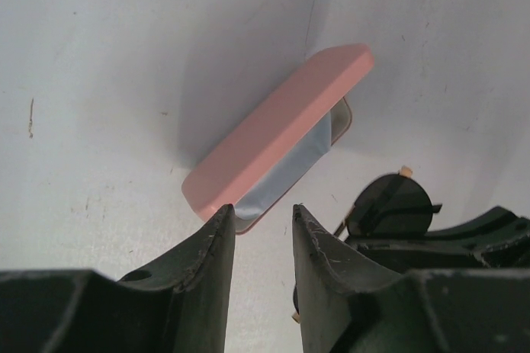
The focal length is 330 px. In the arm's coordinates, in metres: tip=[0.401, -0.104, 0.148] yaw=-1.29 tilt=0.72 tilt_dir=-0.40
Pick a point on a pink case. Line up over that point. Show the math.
Pink case: pixel (209, 177)
Where the gripper would land: (181, 143)
Gap right in the picture ≈ 0.005 m
Gap up in the picture ≈ -0.014 m
Picture right, in the arm's axes = (cos(yaw), sin(yaw)) = (cos(-1.29), sin(-1.29)) = (0.277, -0.961)
Picture up, in the arm's axes = (-sin(yaw), cos(yaw)) = (0.961, 0.277)
Move = gap right * picture right + gap up * picture up = 0.005 * (0.277, -0.961) + (-0.014) * (0.961, 0.277) = (-0.012, -0.009) m
Target = tip + move = (0.401, -0.104) + (-0.012, -0.009) = (0.389, -0.113) m
Length of the move = sqrt((-0.012)^2 + (-0.009)^2) = 0.015 m
Lined up before moving (within 0.02 m)? 0.015 < 0.02, so yes
